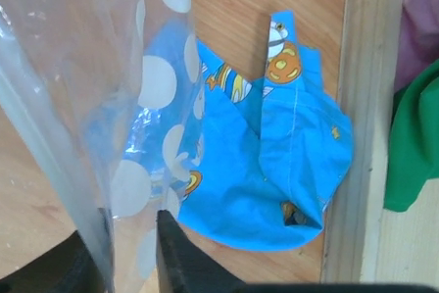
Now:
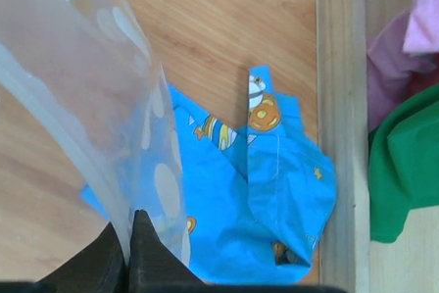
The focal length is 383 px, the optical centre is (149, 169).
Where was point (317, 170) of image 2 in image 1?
[334, 130]
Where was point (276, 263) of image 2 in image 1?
[285, 223]
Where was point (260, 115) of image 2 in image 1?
[279, 65]
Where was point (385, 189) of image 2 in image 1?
[406, 154]
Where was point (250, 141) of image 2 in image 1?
[266, 94]
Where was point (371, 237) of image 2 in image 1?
[384, 204]
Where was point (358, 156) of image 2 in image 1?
[380, 117]
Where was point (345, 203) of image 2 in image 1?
[361, 166]
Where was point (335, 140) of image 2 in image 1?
[356, 99]
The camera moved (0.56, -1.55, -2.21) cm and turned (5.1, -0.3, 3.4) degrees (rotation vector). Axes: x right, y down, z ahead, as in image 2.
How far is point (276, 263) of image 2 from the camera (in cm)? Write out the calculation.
Same point in image 1: (285, 223)
Lens distortion: small
Without the rotation = (285, 223) rotated by (-5.1, 0.3, -3.4) degrees = (293, 250)
Shift in x = 293 - 276 = 17 px
Pixels from centre = 293 - 149 = 144 px
Depth = (focal length · move right - pixels from centre · move ahead) / shift = (383 · 0.56 - 144 · (-2.21)) / 17 = (214.48 - (-318.24)) / 17 = 532.72 / 17 = 31.3 cm
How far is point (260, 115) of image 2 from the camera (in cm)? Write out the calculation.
Same point in image 1: (279, 65)
Lens distortion: small
Without the rotation = (279, 65) rotated by (-5.1, 0.3, -3.4) degrees = (273, 93)
Shift in y = 93 - 115 = -22 px
Pixels from centre = 93 - 169 = -76 px
Depth = (focal length · move down - pixels from centre · move ahead) / shift = (383 · (-1.55) - (-76) · (-2.21)) / (-22) = (-593.65 - 167.96) / (-22) = -761.61 / (-22) = 34.6 cm
